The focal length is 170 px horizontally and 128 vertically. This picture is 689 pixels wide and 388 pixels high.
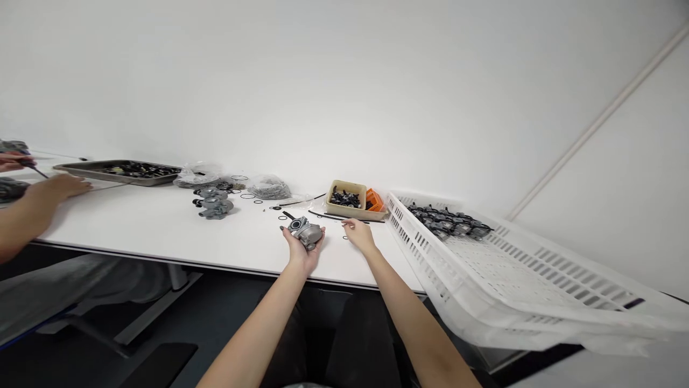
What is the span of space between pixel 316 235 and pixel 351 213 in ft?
0.923

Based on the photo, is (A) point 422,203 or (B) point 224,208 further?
(A) point 422,203

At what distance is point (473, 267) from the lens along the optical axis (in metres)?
0.496

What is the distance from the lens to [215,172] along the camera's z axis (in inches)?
26.87

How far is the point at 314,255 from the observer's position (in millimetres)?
394

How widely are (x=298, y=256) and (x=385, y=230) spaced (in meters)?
0.403

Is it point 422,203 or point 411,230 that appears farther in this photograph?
point 422,203

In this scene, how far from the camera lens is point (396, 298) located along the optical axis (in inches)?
11.55

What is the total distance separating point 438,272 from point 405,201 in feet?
1.576

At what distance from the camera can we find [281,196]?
0.711 m

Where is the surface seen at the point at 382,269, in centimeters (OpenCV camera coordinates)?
(7.9, 20.2, 33.6)

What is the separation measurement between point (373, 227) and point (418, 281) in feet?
1.120

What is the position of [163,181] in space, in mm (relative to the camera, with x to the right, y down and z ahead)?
(-684, -59, 633)

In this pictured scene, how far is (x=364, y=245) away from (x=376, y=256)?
0.117ft

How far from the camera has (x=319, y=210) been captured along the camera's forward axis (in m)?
0.673

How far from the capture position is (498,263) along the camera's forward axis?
0.545m

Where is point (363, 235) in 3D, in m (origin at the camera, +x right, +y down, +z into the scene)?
(0.048, 0.134, 0.398)

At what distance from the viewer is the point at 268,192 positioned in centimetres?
66.8

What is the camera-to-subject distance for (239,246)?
45.3cm

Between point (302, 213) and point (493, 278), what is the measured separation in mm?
649
